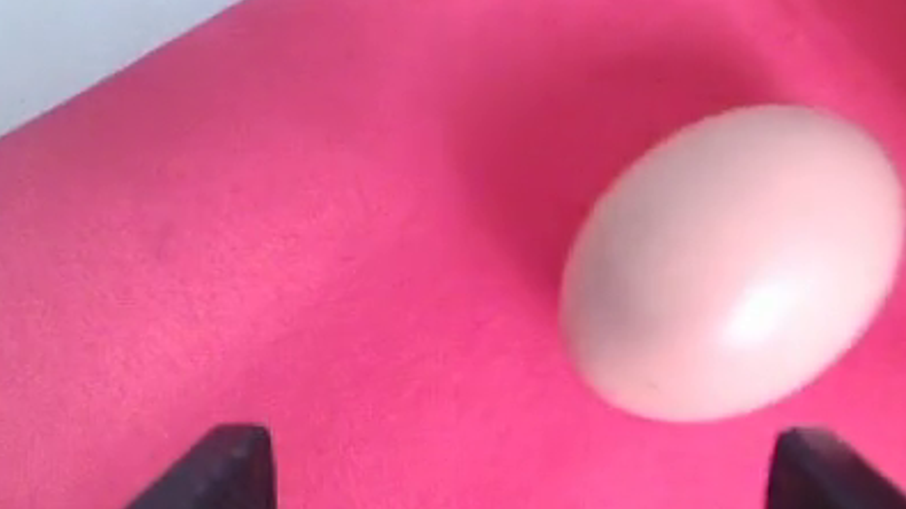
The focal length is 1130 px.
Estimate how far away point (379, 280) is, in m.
0.204
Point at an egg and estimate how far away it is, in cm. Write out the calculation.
Location: (732, 262)
Opposite edges: (600, 396), (863, 134)
Size in the image = sqrt((863 - 600)**2 + (396 - 134)**2) = 371 px
Real size ~ 5.8 cm
Distance from the camera = focal length * real size / size in the image = 1130 * 5.8 / 371 = 17.7 cm
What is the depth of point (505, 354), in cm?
19.6
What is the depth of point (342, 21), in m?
0.224
